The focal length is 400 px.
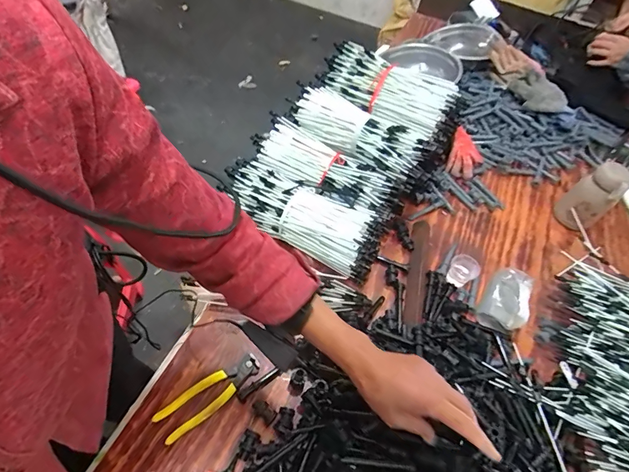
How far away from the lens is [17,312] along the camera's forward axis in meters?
0.20

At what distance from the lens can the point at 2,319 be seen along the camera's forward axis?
0.20 meters

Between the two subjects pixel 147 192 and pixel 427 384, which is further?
pixel 427 384

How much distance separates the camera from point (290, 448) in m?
0.54

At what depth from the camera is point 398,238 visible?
0.82 meters

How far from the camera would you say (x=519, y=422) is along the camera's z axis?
0.62m

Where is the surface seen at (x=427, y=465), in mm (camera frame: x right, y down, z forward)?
(139, 283, 506)

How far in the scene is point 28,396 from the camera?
24.3 cm

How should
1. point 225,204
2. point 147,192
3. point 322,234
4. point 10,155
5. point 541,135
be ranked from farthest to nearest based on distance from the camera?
point 541,135
point 322,234
point 225,204
point 147,192
point 10,155

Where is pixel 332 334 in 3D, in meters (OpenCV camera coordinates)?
(0.019, 0.108, 0.445)

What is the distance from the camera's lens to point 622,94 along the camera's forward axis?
1266 mm

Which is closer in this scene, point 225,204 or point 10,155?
point 10,155

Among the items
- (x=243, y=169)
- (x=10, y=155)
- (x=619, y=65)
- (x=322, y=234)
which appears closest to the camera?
(x=10, y=155)

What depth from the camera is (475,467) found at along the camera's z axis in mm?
544

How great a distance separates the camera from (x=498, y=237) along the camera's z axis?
0.90m

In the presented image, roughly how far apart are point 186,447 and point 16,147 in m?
0.51

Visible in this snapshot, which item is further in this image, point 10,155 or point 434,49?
point 434,49

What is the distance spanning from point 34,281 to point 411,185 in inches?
26.79

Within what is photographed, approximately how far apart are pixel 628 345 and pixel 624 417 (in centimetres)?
12.7

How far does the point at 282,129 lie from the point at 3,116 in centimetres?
69.8

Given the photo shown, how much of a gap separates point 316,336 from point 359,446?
0.22 m

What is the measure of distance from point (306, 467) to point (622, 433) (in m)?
0.47

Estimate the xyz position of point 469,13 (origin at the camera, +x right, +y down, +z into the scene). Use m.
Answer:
(0.527, -0.761, 1.407)
